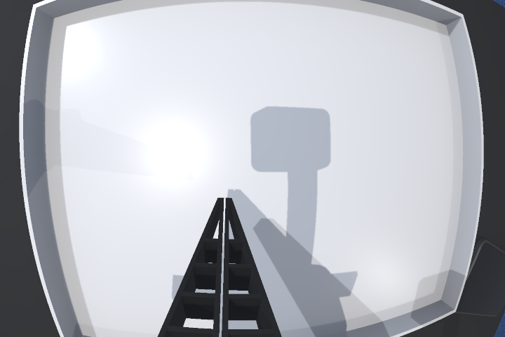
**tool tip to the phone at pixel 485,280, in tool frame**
My fingers reach the phone at pixel 485,280 once I move 25.5 centimetres to the right, 9.1 centimetres down and 2.1 centimetres back.

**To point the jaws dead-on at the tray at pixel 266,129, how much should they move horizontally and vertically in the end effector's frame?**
In the wrist camera view, aligning the jaws with the tray at pixel 266,129 takes a move of 2.2 centimetres to the right and 2.3 centimetres up.

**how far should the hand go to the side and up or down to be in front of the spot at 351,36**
To point right at the spot at 351,36, I need to shift 7.7 centimetres to the right and 7.6 centimetres up.

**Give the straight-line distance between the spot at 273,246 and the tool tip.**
The separation between the fingertips and the spot at 273,246 measures 4.5 centimetres.

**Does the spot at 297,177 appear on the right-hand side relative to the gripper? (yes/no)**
yes

